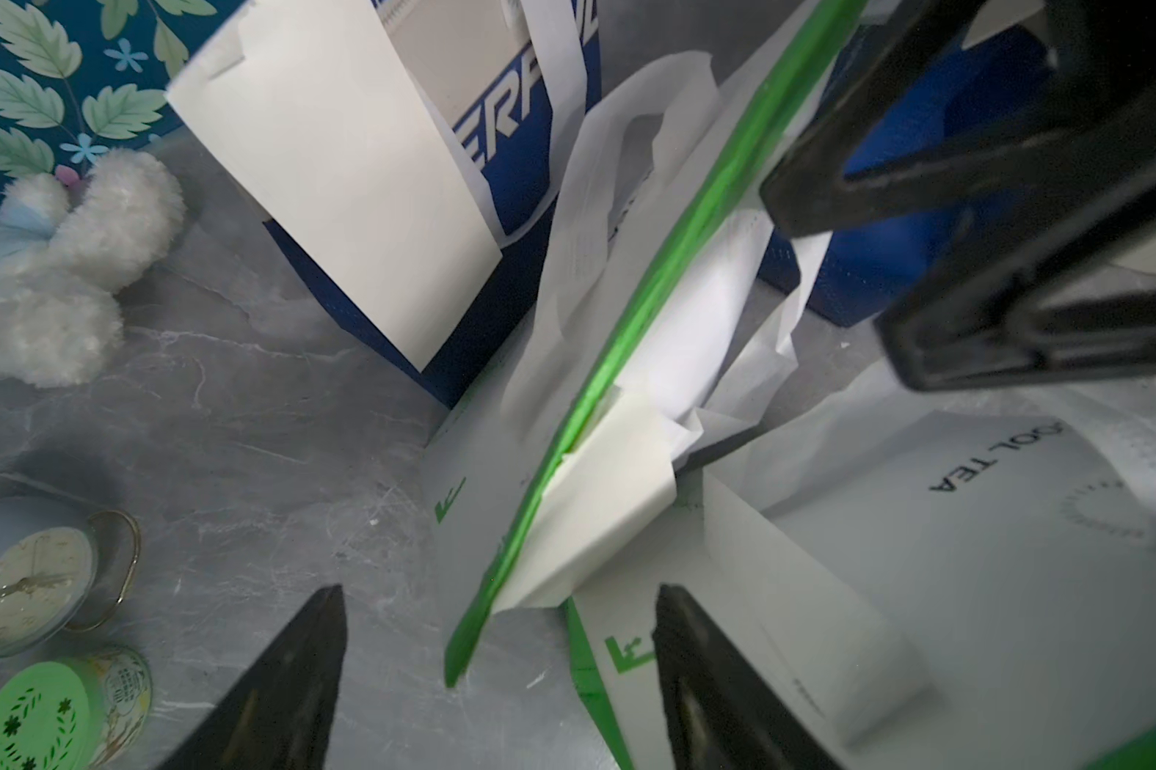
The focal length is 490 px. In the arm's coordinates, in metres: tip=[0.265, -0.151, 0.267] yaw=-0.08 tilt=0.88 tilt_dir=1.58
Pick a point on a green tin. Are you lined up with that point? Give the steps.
Green tin: pixel (63, 712)
Where the gripper would land if lowered vertically: (547, 574)
Offset right in the image ≈ -0.281 m
Offset up in the image ≈ -0.068 m
Image right, in the arm's axes = (cos(yaw), sin(yaw)) = (cos(-0.08), sin(-0.08)) = (0.997, -0.080)
Image up, in the arm's axes = (-sin(yaw), cos(yaw)) = (0.080, 0.997)
Move = offset right * image right + offset up * image up = -0.281 * (0.997, -0.080) + (-0.068) * (0.080, 0.997) = (-0.286, -0.045) m
New position = tip + move = (0.265, -0.151) + (-0.286, -0.045) = (-0.021, -0.196) m
Distance to move = sqrt((-0.286)^2 + (-0.045)^2) = 0.290 m
Lined up (within 0.02 m)? 0.290 >= 0.02, so no
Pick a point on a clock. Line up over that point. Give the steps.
Clock: pixel (2, 576)
Where the gripper would land if lowered vertically: (547, 574)
Offset right in the image ≈ -0.320 m
Offset up in the image ≈ 0.000 m
Image right, in the arm's axes = (cos(yaw), sin(yaw)) = (cos(-0.08), sin(-0.08)) = (0.997, -0.080)
Image up, in the arm's axes = (-sin(yaw), cos(yaw)) = (0.080, 0.997)
Move = offset right * image right + offset up * image up = -0.320 * (0.997, -0.080) + 0.000 * (0.080, 0.997) = (-0.319, 0.026) m
New position = tip + move = (0.265, -0.151) + (-0.319, 0.026) = (-0.054, -0.125) m
Distance to move = sqrt((-0.319)^2 + 0.026^2) = 0.320 m
Lined up before moving (within 0.02 m)? 0.320 >= 0.02, so no
